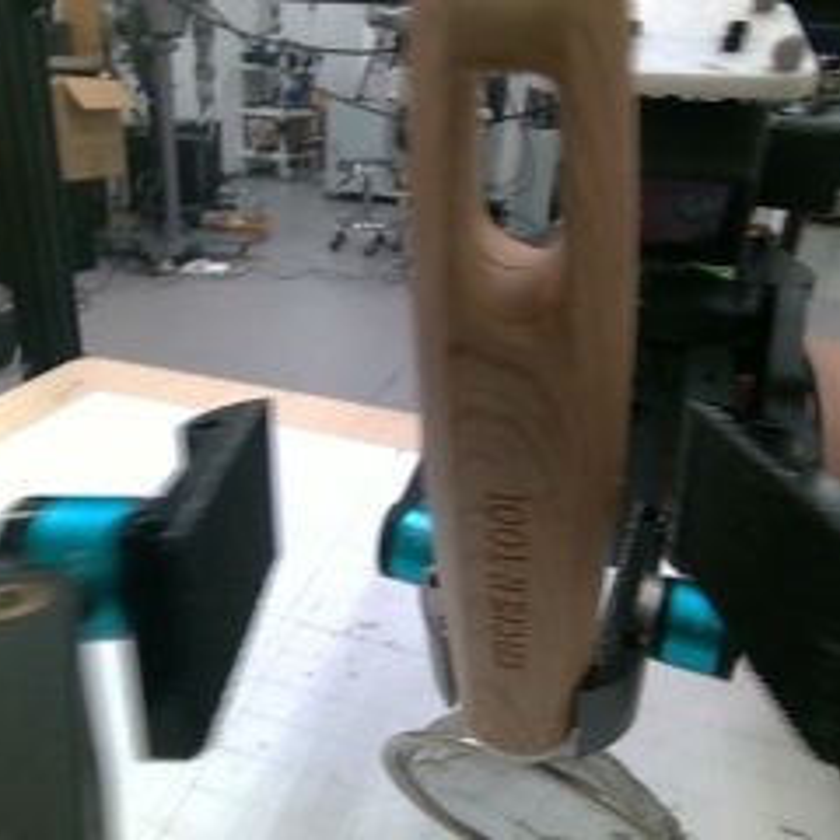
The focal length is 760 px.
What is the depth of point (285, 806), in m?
0.281
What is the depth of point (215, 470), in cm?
8.7
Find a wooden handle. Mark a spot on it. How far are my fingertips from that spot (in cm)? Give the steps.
Where the fingertips would meet: at (471, 470), depth ~ 11.4 cm
Wooden handle: at (523, 306), depth ~ 7.3 cm
Ahead = object depth - fingertip depth = 7.3 - 11.4 = -4.1 cm
Right of the fingertips ~ 0.2 cm
Down from the fingertips ~ -1.8 cm
Straight-line distance = sqrt(ahead**2 + right**2 + down**2) = sqrt((-4.1)**2 + 0.2**2 + (-1.8)**2) = 4.5 cm
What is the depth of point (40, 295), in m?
1.307
